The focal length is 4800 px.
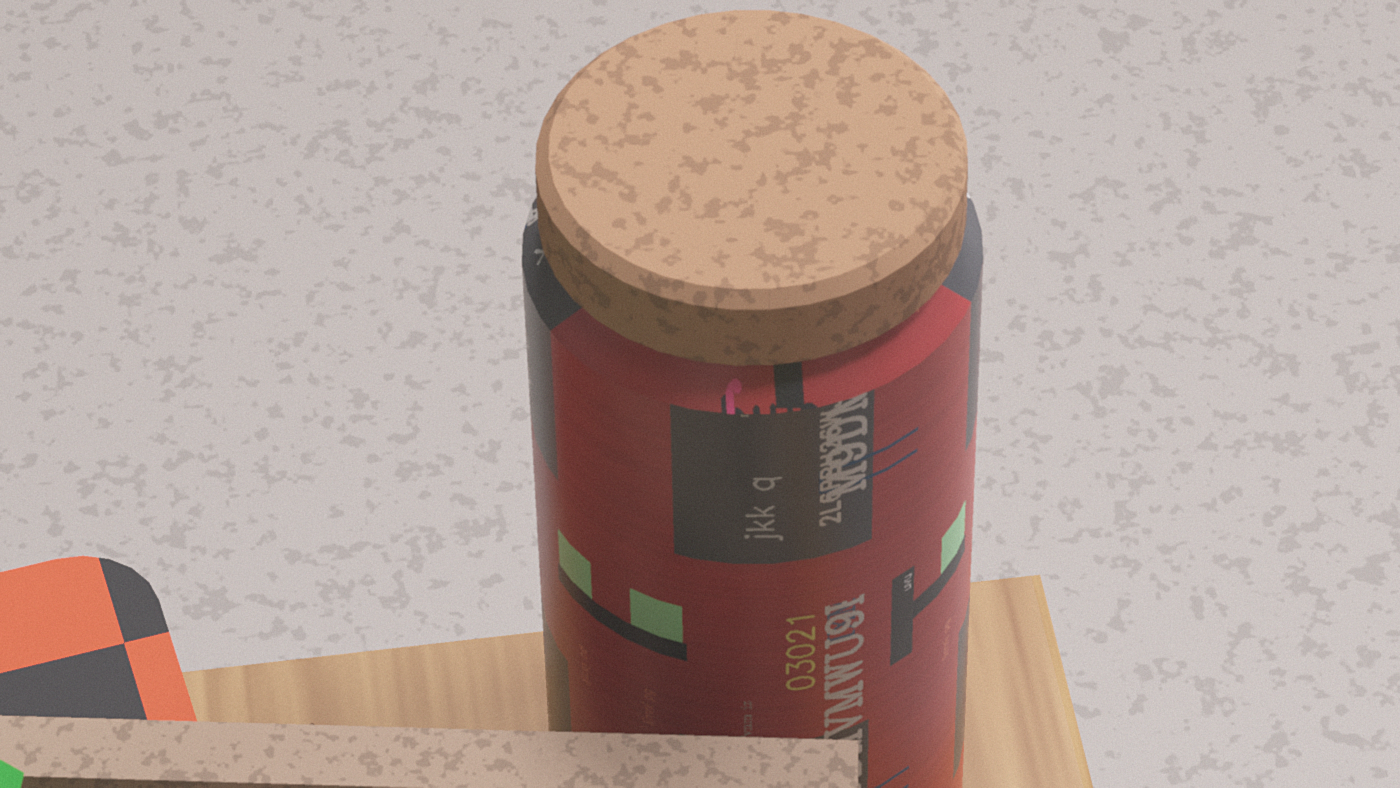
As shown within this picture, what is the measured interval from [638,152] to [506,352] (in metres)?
1.22

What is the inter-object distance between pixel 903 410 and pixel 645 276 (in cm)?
4.5

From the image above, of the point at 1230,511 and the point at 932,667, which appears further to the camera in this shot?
the point at 1230,511

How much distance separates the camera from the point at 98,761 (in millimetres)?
692

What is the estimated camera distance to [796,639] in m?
0.70

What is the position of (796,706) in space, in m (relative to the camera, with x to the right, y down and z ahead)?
(0.014, 0.047, 0.714)

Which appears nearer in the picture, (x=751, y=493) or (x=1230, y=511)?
(x=751, y=493)

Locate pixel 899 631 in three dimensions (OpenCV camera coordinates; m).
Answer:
(0.030, 0.035, 0.713)

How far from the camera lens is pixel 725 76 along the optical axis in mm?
686

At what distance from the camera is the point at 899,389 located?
0.67m

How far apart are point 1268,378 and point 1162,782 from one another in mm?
209

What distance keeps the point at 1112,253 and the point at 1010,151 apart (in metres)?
0.07

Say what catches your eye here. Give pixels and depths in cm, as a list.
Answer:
- jar (756, 392): 66.7 cm

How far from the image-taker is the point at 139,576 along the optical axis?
81.6cm

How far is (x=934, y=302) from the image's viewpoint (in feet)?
2.22

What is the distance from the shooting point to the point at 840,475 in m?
0.68

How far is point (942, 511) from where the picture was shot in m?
0.70

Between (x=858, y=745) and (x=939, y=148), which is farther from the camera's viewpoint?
(x=858, y=745)
